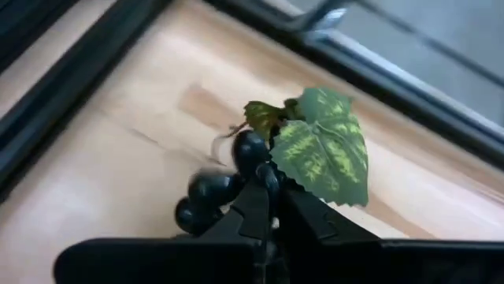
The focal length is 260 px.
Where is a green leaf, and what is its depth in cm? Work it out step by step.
Location: (319, 154)
Edges: (289, 121), (367, 167)
Size in the image = sqrt((367 - 289)**2 + (167 - 121)**2) = 91 px
True size ~ 3.5 cm
Depth = focal length * true size / size in the image = 260 * 3.5 / 91 = 10.0 cm
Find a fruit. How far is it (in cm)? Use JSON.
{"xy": [249, 151], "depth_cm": 10.9}
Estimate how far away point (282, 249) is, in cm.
9.0
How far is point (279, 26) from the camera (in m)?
0.21
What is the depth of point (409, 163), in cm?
21.7
